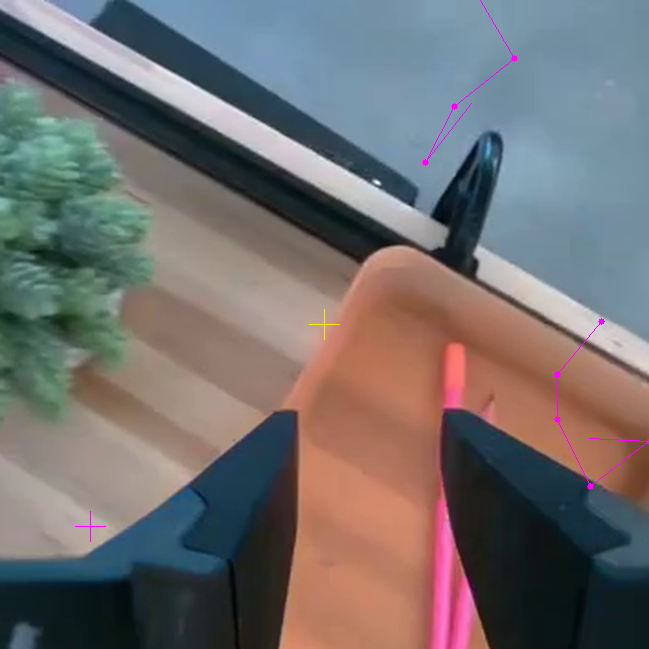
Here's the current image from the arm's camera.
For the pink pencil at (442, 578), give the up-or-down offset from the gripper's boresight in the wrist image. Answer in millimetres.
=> 165 mm down
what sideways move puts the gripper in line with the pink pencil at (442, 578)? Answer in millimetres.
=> 50 mm right
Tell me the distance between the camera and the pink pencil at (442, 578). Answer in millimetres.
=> about 299 mm
